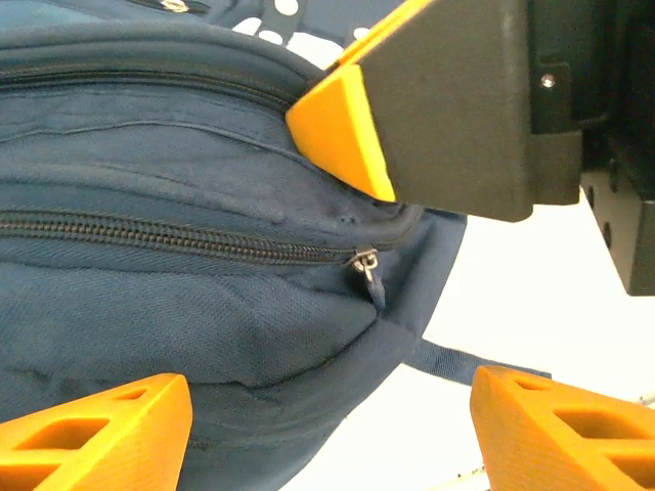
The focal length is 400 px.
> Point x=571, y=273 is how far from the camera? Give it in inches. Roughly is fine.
About 13 in from the camera.
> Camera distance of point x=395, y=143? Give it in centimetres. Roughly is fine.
Approximately 9 cm.
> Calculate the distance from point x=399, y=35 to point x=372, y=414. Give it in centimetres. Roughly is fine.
Approximately 25 cm.
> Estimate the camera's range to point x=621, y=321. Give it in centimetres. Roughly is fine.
Close to 34 cm.
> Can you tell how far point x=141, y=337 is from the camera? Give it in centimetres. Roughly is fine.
11 cm from the camera.
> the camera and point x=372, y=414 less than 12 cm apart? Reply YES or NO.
NO
